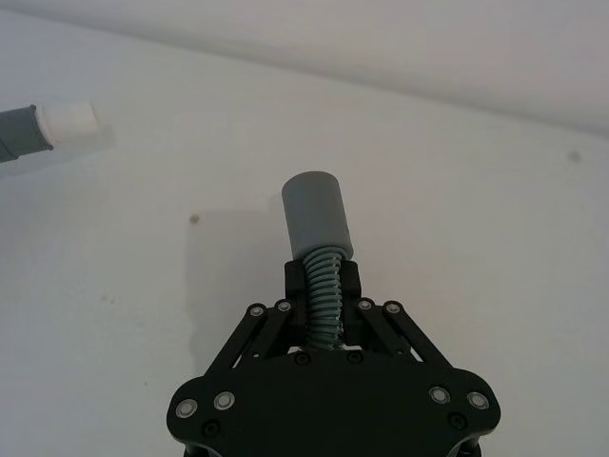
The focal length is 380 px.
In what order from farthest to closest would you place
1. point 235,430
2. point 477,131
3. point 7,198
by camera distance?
1. point 477,131
2. point 7,198
3. point 235,430

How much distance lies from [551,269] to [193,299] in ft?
0.739

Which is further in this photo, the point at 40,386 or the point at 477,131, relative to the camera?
the point at 477,131

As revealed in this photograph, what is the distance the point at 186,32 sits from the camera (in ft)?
1.156

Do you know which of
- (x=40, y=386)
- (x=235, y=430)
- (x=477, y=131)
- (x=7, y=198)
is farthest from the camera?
(x=477, y=131)

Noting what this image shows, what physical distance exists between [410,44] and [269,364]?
0.298m

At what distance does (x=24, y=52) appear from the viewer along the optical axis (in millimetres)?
305

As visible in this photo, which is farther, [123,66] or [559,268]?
[123,66]

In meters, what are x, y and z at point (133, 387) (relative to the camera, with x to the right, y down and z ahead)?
(-0.087, 0.080, 0.186)

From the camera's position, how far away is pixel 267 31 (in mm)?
340

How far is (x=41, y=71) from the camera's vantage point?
296 mm

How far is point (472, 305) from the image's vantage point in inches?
8.81

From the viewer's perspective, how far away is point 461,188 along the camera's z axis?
0.270 meters

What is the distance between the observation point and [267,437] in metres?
0.094

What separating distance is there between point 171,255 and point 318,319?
10.9 cm

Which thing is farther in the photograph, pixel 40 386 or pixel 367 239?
pixel 367 239

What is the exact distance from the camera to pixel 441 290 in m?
0.227

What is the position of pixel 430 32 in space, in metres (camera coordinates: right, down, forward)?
(0.102, -0.161, 0.304)

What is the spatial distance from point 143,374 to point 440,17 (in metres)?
0.324

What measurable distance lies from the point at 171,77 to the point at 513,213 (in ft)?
0.936

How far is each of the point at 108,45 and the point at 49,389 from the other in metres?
0.280

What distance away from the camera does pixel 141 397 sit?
0.184 metres

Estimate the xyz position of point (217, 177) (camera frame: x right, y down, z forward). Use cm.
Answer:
(-6.1, -3.5, 25.6)
